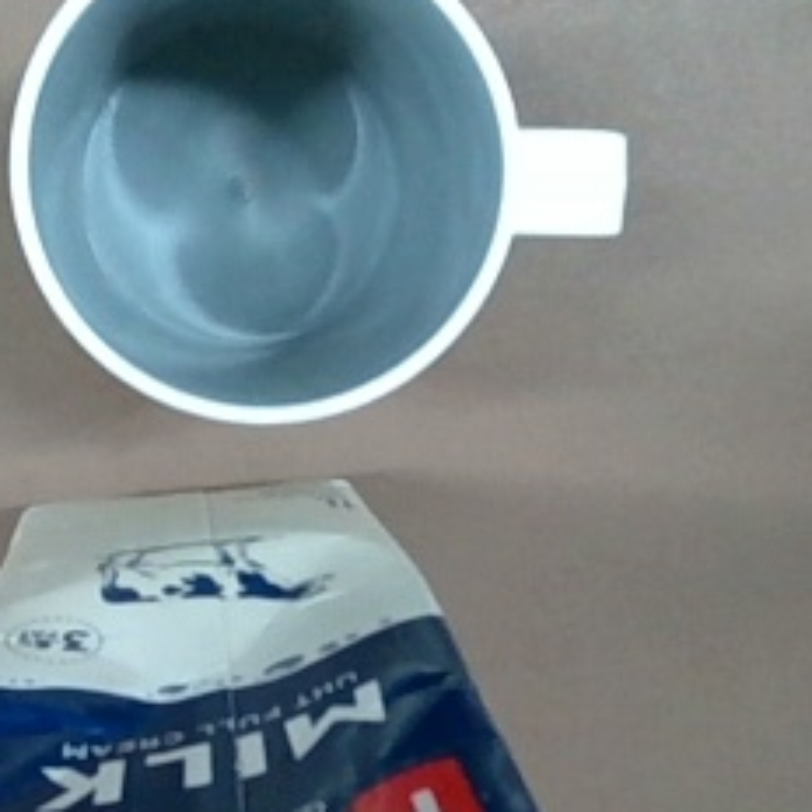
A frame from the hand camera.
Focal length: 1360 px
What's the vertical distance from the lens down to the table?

The camera is at 31.5 cm.

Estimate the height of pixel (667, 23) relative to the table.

It's 0.0 cm up.

